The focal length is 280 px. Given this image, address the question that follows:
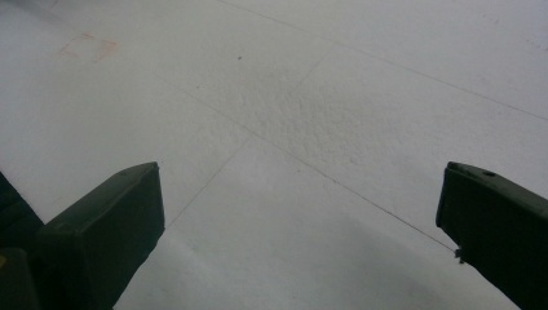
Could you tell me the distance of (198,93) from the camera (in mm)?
188

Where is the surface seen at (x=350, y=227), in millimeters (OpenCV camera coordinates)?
(37, 35, 134)

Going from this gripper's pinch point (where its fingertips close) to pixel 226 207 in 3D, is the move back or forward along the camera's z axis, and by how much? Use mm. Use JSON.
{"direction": "forward", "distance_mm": 33}

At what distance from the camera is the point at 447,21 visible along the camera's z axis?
200 mm

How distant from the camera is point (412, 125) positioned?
0.520 ft

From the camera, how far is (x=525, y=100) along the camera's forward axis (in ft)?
0.524

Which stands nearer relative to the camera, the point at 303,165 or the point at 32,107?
the point at 303,165

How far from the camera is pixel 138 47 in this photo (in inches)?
8.70

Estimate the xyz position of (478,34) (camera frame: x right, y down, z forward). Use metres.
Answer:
(0.140, -0.082, 0.190)

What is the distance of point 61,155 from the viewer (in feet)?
0.570

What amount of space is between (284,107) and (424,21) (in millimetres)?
126

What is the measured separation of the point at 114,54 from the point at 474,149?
25.4 centimetres

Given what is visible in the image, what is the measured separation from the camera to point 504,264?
7.0 centimetres

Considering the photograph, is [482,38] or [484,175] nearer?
[484,175]

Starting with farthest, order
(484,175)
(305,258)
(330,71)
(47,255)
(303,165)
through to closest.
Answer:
(330,71) → (303,165) → (305,258) → (484,175) → (47,255)

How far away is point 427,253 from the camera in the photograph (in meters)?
0.124

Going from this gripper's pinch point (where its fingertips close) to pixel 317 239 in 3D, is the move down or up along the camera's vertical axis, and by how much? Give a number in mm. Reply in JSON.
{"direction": "down", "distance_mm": 34}

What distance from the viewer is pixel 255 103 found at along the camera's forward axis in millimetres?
179

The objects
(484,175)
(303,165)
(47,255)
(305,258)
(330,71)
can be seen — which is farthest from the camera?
(330,71)

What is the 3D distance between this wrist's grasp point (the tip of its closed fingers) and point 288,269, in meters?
0.048

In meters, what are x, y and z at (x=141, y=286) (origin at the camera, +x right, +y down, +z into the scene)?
(-0.061, 0.061, 0.130)

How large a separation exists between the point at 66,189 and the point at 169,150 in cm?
6.2

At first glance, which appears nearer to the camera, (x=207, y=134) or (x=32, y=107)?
(x=207, y=134)

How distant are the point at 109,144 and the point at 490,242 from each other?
7.53 inches

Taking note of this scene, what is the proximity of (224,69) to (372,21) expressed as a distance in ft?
0.380

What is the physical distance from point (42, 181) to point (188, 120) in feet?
0.303

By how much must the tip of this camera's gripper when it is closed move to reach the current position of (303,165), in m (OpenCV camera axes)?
(0.007, 0.000, 0.041)
